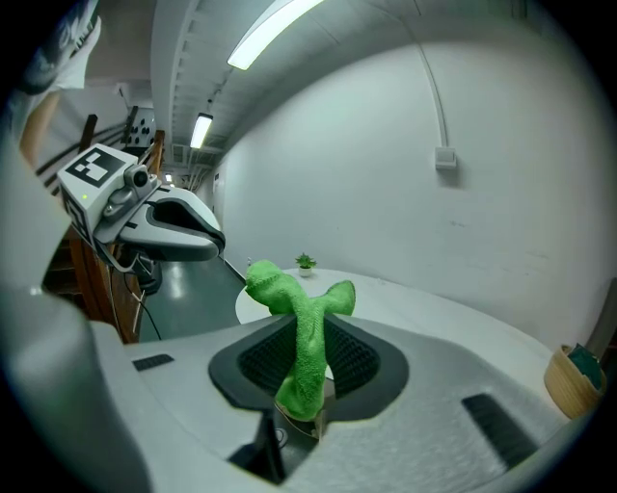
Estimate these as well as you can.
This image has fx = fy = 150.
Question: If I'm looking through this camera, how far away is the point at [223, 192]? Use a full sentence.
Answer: From the viewpoint of this photo, the point at [223, 192] is 94.1 inches away.

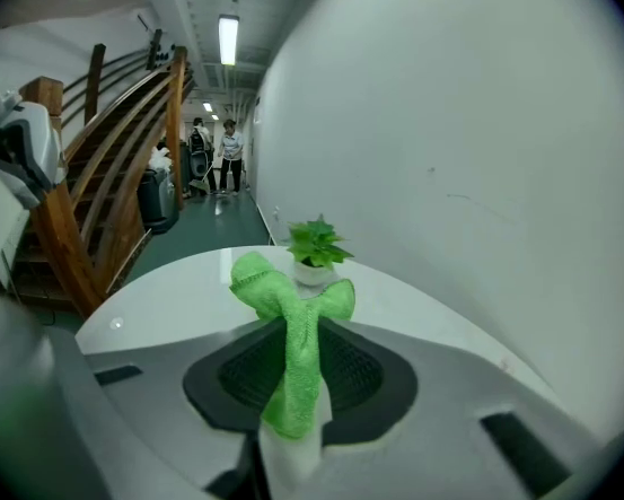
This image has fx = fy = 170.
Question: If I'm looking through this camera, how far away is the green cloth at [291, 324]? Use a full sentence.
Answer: From the viewpoint of this photo, the green cloth at [291, 324] is 4.2 inches away.

